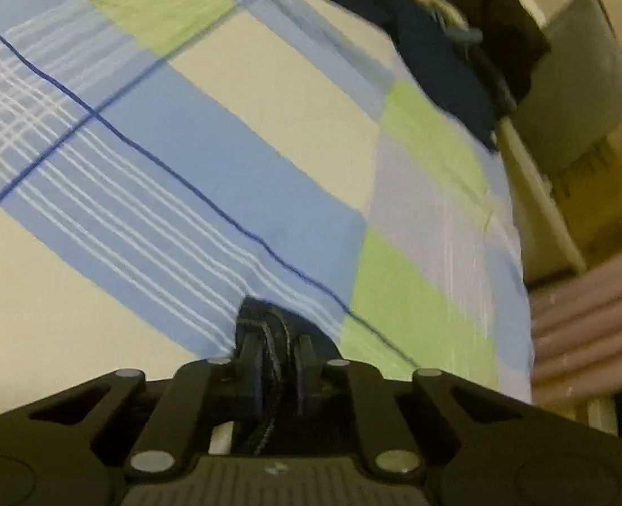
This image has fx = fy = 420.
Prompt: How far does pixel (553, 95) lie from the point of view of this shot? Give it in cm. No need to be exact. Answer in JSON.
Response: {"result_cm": 84}

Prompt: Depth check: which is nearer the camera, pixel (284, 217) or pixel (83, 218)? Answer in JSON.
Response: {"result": "pixel (83, 218)"}

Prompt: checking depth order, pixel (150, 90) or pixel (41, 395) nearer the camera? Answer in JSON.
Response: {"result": "pixel (41, 395)"}

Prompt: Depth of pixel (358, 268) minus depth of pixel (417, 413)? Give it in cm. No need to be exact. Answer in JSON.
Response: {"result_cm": 19}

